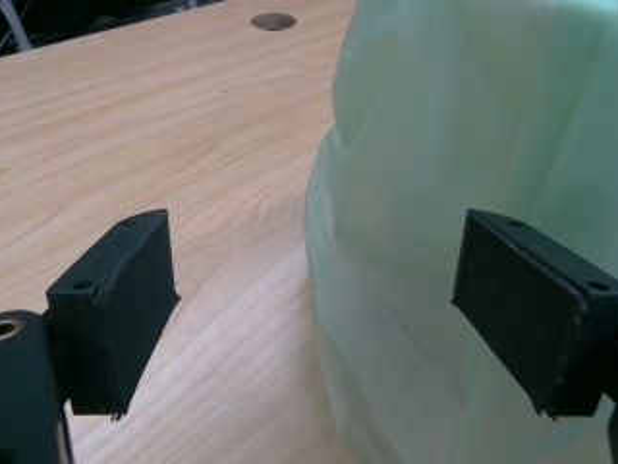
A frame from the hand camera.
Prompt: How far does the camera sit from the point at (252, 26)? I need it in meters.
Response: 0.448 m.

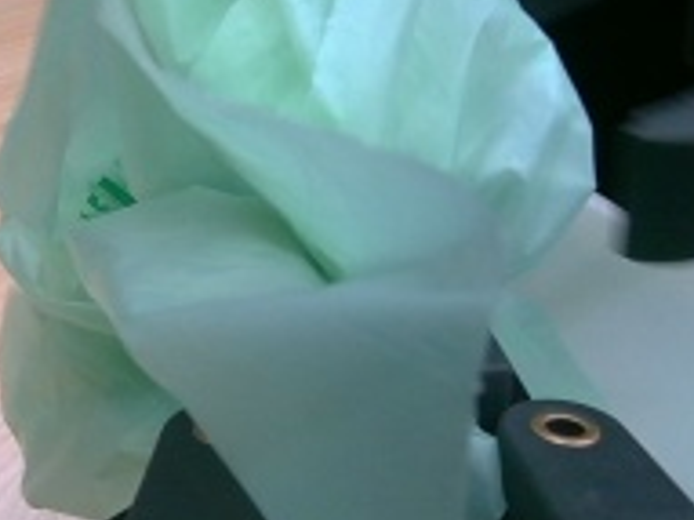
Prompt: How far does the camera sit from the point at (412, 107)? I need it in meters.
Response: 0.099 m.

